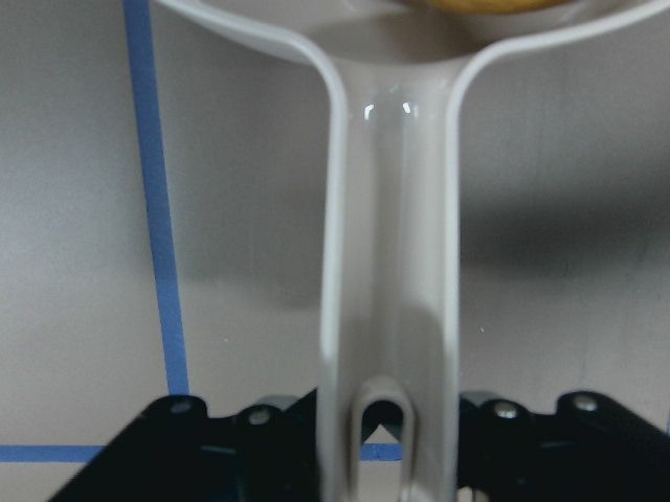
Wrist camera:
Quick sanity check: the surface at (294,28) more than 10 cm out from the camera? Yep
